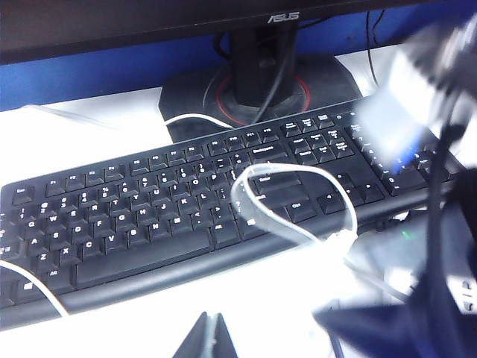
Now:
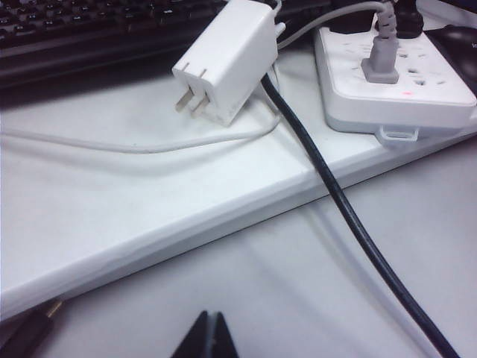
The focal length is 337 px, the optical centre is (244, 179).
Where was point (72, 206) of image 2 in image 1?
out of view
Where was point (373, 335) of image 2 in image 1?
out of view
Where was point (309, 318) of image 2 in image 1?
out of view
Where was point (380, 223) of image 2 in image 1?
out of view
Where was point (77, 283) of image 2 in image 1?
out of view
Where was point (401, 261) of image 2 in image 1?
out of view
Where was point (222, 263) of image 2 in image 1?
out of view
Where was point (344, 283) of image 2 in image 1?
out of view
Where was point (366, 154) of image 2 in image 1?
out of view
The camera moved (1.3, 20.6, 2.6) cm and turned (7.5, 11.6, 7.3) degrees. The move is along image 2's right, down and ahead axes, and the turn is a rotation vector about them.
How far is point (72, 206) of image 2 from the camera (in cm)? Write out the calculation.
Match in image 1: out of view, so can't triangulate
Depth ≈ 17.0 cm
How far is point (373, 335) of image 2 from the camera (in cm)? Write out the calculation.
Match in image 1: out of view, so can't triangulate
Depth ≈ 18.6 cm
